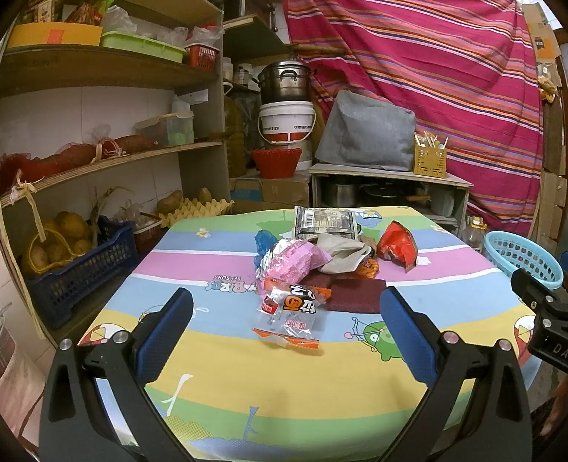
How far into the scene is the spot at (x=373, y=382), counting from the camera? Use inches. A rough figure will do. 7
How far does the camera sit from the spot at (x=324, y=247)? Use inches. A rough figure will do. 14
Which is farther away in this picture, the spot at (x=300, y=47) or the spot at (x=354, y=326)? spot at (x=300, y=47)
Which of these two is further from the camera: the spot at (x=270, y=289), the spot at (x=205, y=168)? spot at (x=205, y=168)
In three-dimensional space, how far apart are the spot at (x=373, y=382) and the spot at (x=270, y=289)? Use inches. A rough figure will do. 6
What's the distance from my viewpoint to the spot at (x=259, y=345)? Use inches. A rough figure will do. 9
